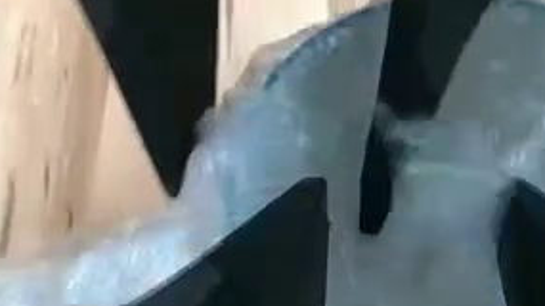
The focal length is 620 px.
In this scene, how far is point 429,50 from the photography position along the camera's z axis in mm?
115

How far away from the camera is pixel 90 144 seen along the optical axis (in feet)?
0.85

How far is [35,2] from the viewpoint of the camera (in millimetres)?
289

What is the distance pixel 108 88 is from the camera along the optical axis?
267 mm

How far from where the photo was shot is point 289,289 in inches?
2.86
